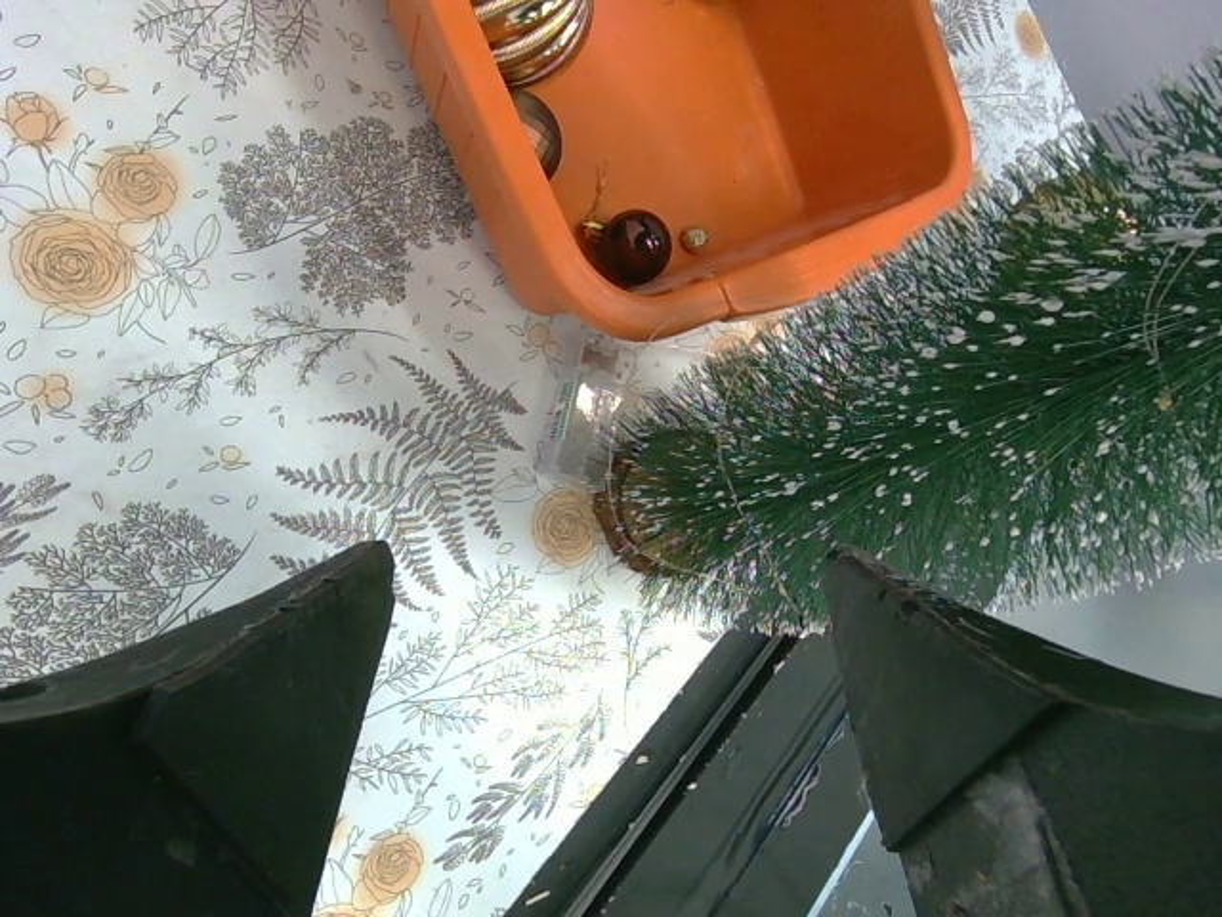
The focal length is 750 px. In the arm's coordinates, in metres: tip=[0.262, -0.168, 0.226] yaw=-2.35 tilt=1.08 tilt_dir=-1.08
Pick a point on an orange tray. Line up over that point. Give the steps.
Orange tray: pixel (795, 128)
Where the gripper would land: (374, 562)
Gap right in the picture ≈ 0.233 m
Gap up in the picture ≈ 0.269 m
Picture right, in the arm's axes = (cos(yaw), sin(yaw)) = (cos(-2.35), sin(-2.35)) = (-0.703, -0.711)
Picture up, in the arm's axes = (-sin(yaw), cos(yaw)) = (0.711, -0.703)
Move = gap right × picture right + gap up × picture up = 0.233 × (-0.703, -0.711) + 0.269 × (0.711, -0.703) = (0.027, -0.355) m
Goal = tip + move = (0.262, -0.168) + (0.027, -0.355) = (0.289, -0.523) m
Distance to move = √(0.027² + (-0.355)²) = 0.356 m
Lined up to begin with (within 0.02 m)? 0.356 ≥ 0.02, so no
